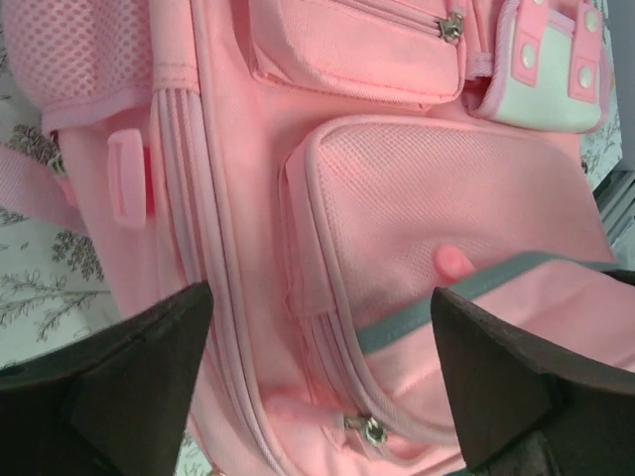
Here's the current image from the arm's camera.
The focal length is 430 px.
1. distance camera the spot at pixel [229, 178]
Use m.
About 0.143 m from the camera.
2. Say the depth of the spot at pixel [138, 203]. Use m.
It's 0.136 m away.
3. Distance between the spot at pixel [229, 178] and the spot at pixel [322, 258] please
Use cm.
Close to 4.1 cm.
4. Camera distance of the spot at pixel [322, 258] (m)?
I'd say 0.143 m.
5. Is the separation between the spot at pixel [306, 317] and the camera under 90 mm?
No
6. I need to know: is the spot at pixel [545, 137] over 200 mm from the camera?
Yes
